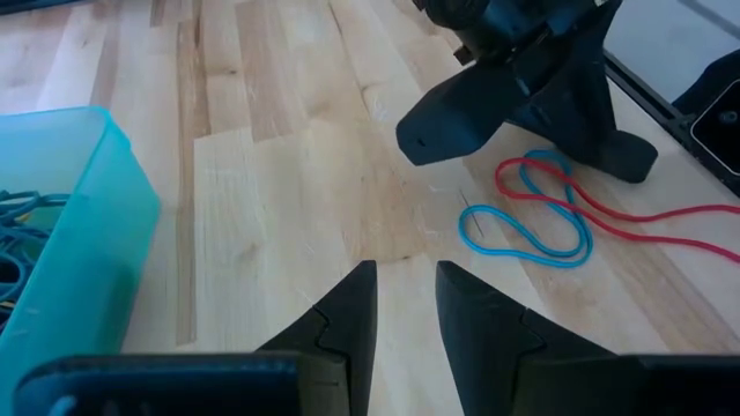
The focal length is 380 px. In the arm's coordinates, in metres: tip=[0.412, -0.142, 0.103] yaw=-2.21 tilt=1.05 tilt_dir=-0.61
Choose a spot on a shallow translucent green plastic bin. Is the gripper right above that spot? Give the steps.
Shallow translucent green plastic bin: at (65, 146)
Going straight down, the gripper lands at: (403, 371)
Offset right in the picture ≈ -0.192 m
Offset up in the picture ≈ 0.111 m
Picture right, in the arm's axes = (cos(yaw), sin(yaw)) = (cos(-2.21), sin(-2.21)) = (-0.597, -0.803)
Picture up, in the arm's axes = (-sin(yaw), cos(yaw)) = (0.803, -0.597)
Move = offset right × picture right + offset up × picture up = -0.192 × (-0.597, -0.803) + 0.111 × (0.803, -0.597) = (0.204, 0.088) m
Goal = tip + move = (0.412, -0.142) + (0.204, 0.088) = (0.616, -0.054) m
Distance to move = √(0.204² + 0.088²) = 0.222 m
Lined up (within 0.02 m)? 0.222 ≥ 0.02, so no
